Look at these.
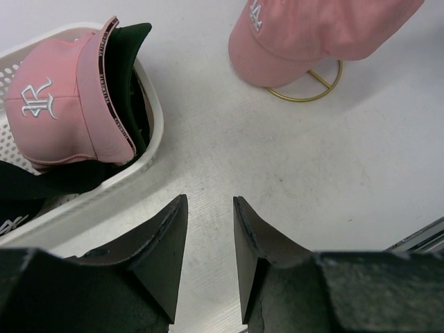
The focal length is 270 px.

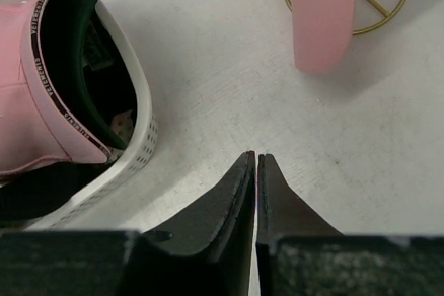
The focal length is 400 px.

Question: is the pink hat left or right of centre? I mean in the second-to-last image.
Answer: left

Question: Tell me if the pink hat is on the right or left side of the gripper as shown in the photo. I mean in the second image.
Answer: left

